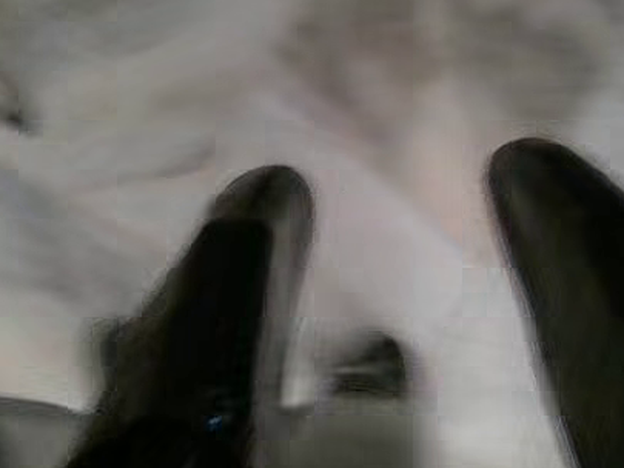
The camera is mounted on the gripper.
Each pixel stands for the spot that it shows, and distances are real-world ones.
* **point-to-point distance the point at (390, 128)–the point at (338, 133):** 0.055 m
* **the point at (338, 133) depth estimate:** 0.642 m
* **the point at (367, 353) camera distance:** 0.637 m
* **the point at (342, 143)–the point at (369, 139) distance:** 0.028 m
